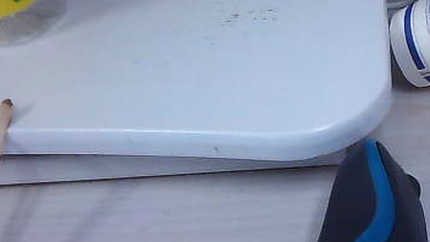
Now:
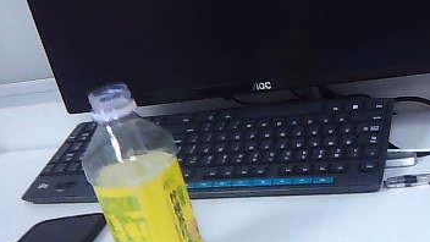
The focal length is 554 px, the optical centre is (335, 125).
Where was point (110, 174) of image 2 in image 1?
out of view
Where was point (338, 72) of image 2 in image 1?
out of view
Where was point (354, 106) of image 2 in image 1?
out of view
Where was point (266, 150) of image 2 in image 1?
out of view
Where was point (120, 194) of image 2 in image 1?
out of view
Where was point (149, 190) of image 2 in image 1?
out of view
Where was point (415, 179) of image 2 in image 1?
out of view
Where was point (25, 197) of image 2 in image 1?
out of view
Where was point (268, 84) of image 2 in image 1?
out of view
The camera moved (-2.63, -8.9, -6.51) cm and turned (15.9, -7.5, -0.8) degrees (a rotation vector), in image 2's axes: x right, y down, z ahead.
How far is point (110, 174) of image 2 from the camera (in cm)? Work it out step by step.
In image 1: out of view, so can't triangulate
Estimated depth ≈ 41.7 cm
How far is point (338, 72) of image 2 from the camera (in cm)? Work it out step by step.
In image 1: out of view, so can't triangulate
Estimated depth ≈ 62.8 cm
